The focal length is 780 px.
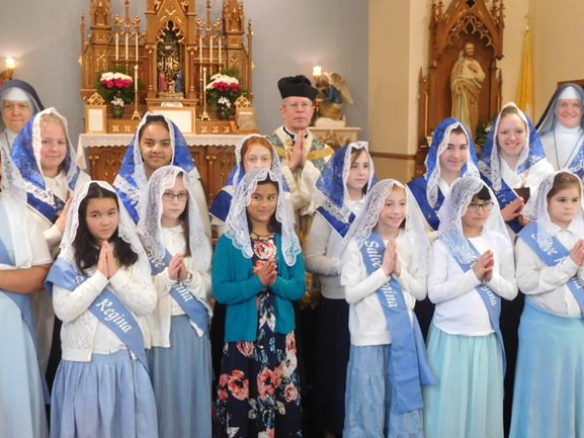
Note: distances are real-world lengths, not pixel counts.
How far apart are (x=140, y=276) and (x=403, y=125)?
712cm

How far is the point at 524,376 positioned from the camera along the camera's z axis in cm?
366

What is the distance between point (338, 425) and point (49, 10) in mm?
8054

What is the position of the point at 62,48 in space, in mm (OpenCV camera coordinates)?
(-3009, -2240, 10179)

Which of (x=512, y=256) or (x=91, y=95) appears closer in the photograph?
(x=512, y=256)

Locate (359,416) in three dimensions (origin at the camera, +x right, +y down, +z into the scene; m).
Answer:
(0.31, 0.91, 3.57)

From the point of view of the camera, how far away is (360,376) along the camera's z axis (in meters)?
3.58

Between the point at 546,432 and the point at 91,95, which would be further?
the point at 91,95

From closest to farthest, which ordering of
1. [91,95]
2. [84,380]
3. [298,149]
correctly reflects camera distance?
[84,380] → [298,149] → [91,95]

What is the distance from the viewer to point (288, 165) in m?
4.40

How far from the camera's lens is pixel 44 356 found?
3.63m

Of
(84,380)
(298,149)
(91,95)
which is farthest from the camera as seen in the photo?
(91,95)

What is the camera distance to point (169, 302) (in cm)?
346

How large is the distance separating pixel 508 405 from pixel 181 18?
7421mm

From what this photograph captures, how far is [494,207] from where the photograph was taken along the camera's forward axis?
12.0ft

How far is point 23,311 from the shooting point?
3240mm

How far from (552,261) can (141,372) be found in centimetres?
193

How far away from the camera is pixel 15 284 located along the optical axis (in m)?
3.13

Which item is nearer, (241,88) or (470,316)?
(470,316)

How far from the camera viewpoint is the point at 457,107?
9.73m

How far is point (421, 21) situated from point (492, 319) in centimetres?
689

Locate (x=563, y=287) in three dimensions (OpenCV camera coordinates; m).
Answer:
(1.26, 0.32, 3.60)

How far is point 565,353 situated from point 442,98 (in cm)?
666
